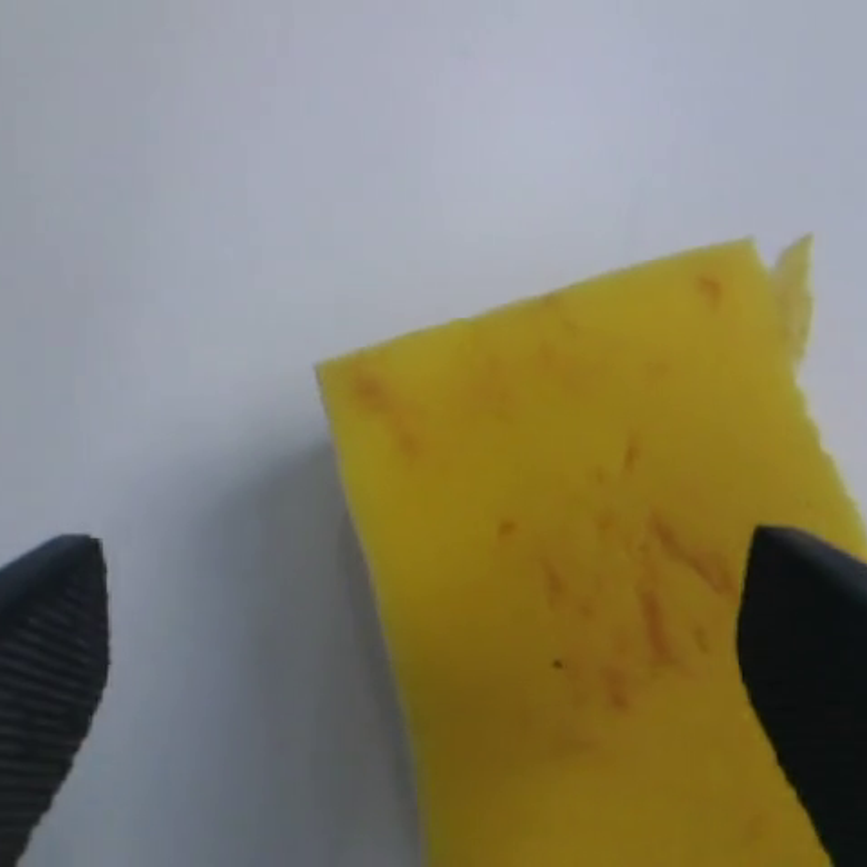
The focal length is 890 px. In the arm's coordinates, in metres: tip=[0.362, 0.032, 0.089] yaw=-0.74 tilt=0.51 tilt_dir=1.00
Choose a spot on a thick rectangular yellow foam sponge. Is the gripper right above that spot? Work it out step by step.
Thick rectangular yellow foam sponge: pixel (568, 459)
Where the gripper would land: (451, 597)
Error right in the picture: about 0.023 m
Error up in the picture: about 0.027 m
Picture right, in the arm's axes = (cos(yaw), sin(yaw)) = (cos(-0.74), sin(-0.74)) = (0.738, -0.674)
Picture up, in the arm's axes = (-sin(yaw), cos(yaw)) = (0.674, 0.738)
Move = error right * picture right + error up * picture up = 0.023 * (0.738, -0.674) + 0.027 * (0.674, 0.738) = (0.035, 0.004) m
Target = tip + move = (0.362, 0.032) + (0.035, 0.004) = (0.397, 0.036) m
Length of the move = sqrt(0.035^2 + 0.004^2) = 0.035 m
Lined up (within 0.02 m)? 0.035 >= 0.02, so no
